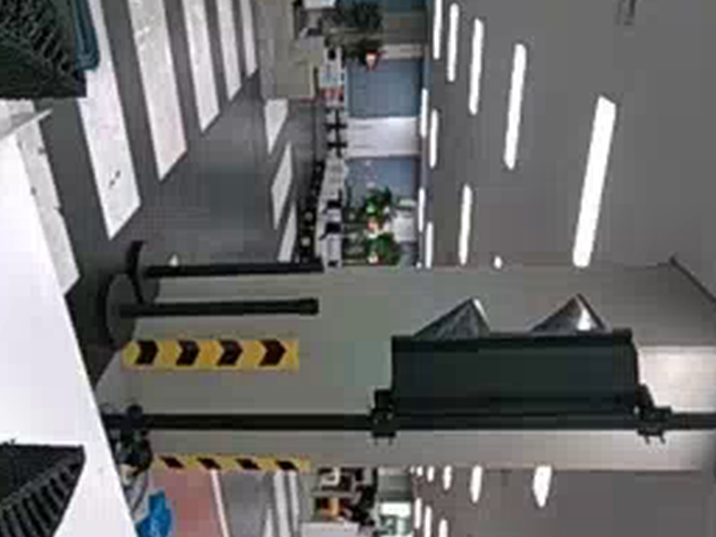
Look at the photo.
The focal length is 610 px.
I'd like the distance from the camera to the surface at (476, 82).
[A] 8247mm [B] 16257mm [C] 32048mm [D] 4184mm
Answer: A
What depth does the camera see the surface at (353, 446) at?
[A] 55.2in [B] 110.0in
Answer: B
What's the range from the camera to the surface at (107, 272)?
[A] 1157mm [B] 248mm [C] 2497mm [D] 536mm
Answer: C
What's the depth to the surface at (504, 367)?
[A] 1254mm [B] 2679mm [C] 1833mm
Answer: C
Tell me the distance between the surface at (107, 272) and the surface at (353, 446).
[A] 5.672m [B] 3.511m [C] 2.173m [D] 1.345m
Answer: D
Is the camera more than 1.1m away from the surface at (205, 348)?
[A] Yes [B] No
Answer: A
